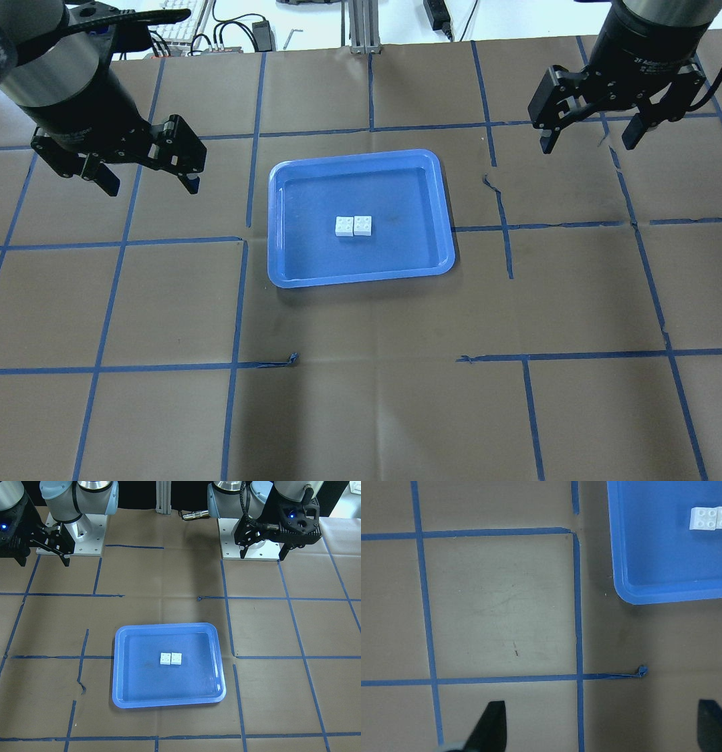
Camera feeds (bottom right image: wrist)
Distance between end-effector fingertips and the blocks located at (715, 518) (millimeters)? 391 mm
Where does the tray located at (665, 563) lie vertically with respect to the gripper's line of approach, according to the wrist camera (millimeters)? Up by 62 mm
Distance the end effector must still advance to come level with the tray located at (665, 563) (millimeters)? 340 mm
